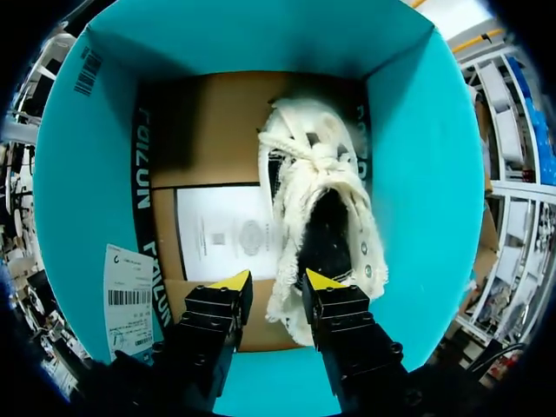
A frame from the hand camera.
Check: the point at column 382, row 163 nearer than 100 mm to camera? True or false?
false

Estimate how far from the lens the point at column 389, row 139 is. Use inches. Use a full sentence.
The depth of the point at column 389, row 139 is 5.8 in.

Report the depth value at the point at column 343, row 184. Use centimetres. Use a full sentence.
In camera coordinates, the point at column 343, row 184 has a depth of 11.4 cm.

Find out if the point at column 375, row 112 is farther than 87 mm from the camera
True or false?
true

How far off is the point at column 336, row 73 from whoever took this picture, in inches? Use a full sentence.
The camera sees the point at column 336, row 73 at a depth of 6.8 in.

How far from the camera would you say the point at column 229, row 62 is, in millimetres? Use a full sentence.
Along the camera's viewing axis, the point at column 229, row 62 is 150 mm out.

